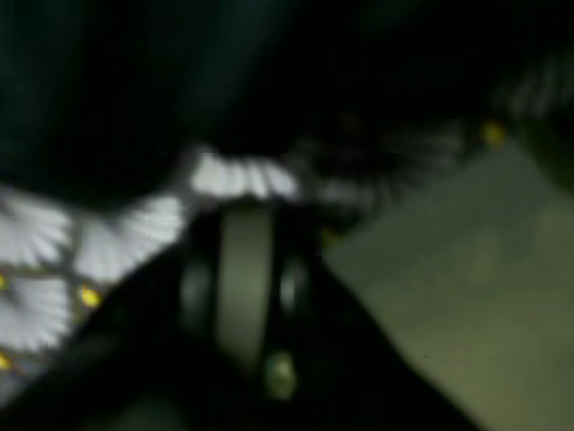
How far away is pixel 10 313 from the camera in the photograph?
149 mm

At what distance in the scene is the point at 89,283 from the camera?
142 mm

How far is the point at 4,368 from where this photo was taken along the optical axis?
0.158m

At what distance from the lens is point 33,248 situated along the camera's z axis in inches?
5.46

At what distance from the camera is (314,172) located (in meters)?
0.120

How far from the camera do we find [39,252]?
0.139 m

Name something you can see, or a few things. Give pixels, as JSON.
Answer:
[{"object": "T-shirt", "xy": [72, 17]}]

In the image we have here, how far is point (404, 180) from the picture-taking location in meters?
0.125
